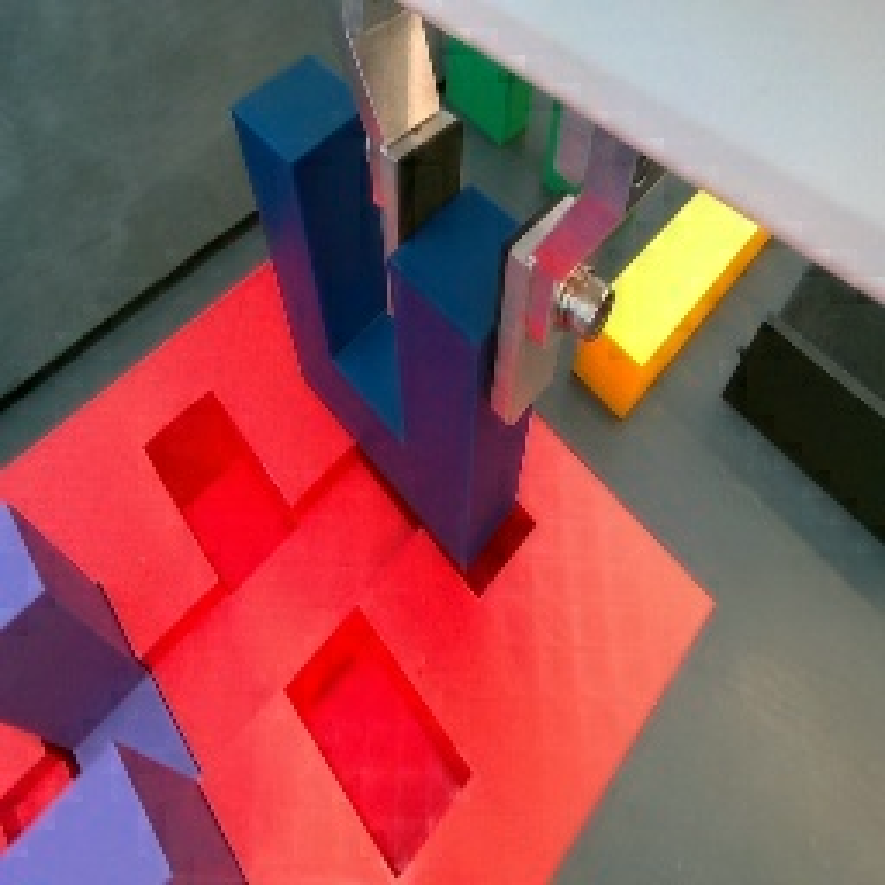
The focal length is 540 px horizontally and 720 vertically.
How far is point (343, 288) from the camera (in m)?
0.19
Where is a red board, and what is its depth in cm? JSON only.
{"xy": [350, 706], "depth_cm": 22.8}
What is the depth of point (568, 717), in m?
0.19
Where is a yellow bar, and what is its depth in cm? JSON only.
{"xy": [672, 288], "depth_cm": 29.1}
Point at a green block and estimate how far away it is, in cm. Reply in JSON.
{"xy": [482, 91], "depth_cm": 39.0}
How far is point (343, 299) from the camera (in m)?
0.19
